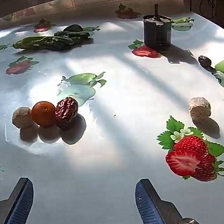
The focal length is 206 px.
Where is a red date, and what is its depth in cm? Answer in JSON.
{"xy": [66, 108], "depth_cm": 25.3}
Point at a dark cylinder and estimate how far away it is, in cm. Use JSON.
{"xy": [157, 31], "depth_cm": 35.3}
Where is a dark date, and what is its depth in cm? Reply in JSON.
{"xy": [204, 61], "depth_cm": 30.6}
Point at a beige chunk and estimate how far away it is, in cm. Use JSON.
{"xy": [22, 117], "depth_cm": 25.8}
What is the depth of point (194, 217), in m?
0.154
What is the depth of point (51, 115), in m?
0.257
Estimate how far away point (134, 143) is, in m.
0.225
